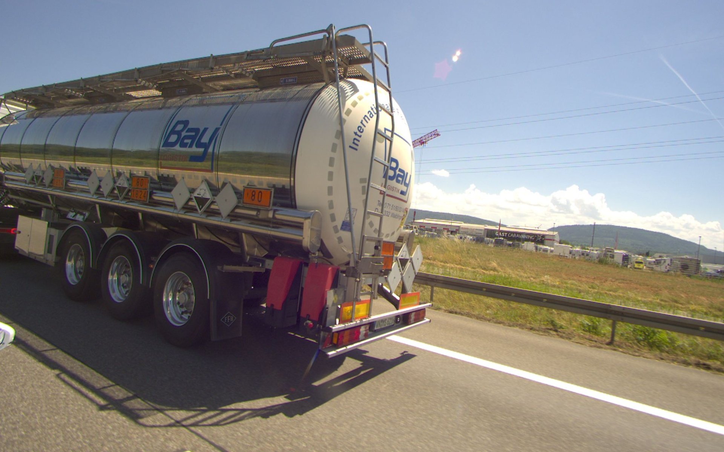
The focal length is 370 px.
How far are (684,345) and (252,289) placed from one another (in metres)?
10.2

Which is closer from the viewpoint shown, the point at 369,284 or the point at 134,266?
the point at 369,284

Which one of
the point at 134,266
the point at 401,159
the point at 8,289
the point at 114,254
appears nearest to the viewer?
the point at 401,159

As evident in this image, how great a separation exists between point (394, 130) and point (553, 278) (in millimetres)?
14823

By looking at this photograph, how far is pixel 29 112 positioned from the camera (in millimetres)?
8267

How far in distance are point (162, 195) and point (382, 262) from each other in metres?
2.86

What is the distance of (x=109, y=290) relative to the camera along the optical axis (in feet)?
17.0

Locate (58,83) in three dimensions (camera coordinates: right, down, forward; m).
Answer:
(-5.80, -2.80, 7.07)

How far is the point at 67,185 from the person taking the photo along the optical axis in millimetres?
5955

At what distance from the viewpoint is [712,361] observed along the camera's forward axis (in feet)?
23.2

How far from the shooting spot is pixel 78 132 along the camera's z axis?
6.13 m

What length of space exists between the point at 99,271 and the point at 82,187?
1.33 m

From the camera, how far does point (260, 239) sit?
4.33 metres

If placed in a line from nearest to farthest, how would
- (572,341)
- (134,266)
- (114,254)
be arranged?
1. (134,266)
2. (114,254)
3. (572,341)

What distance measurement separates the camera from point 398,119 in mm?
3217

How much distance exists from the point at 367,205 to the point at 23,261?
7.52m

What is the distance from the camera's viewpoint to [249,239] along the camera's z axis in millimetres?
4290

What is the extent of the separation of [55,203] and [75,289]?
299 centimetres

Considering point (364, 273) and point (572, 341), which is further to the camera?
point (572, 341)

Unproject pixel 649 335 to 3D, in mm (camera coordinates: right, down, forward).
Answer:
(6577, 2199, 8552)

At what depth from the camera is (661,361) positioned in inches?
262

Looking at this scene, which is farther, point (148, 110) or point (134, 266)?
point (148, 110)

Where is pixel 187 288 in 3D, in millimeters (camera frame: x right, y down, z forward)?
(-1959, 556, 4128)
